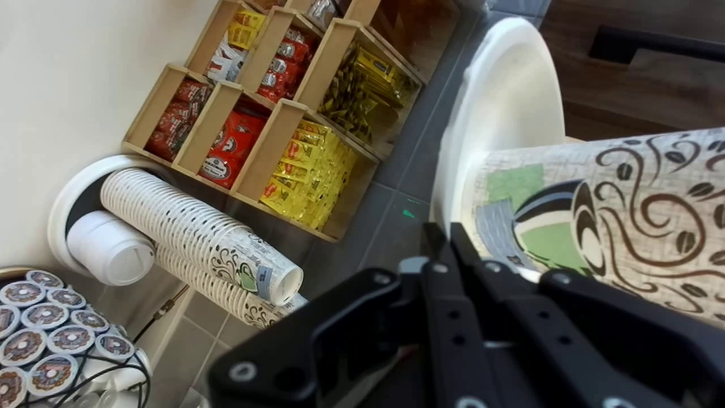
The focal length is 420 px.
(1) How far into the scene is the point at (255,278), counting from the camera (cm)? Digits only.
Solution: 55.9
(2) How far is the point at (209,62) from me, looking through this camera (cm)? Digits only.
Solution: 73.7
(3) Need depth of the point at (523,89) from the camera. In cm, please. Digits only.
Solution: 19.3
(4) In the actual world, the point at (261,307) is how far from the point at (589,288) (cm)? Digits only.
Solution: 55.6
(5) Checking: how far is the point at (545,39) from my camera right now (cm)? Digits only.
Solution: 38.9
